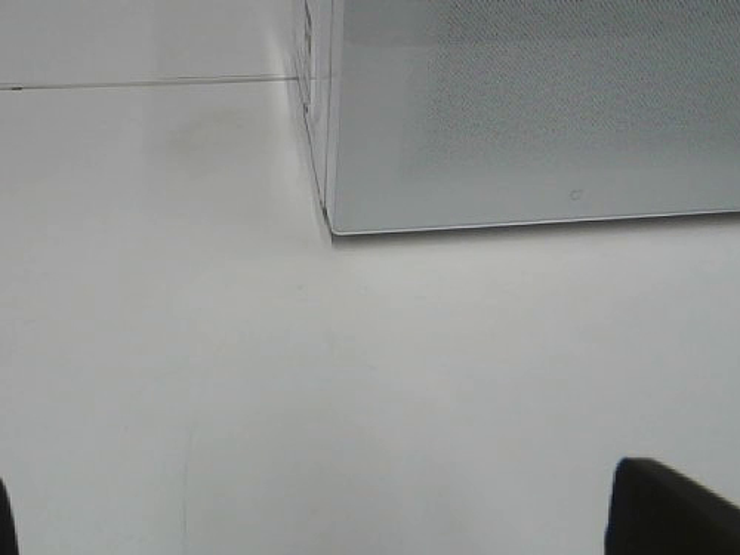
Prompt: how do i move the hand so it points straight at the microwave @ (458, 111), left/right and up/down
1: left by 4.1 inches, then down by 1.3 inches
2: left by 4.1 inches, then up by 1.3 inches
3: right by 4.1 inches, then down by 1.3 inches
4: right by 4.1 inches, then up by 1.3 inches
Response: 4: right by 4.1 inches, then up by 1.3 inches

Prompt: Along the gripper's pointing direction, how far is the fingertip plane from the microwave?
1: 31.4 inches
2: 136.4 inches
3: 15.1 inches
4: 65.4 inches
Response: 3: 15.1 inches

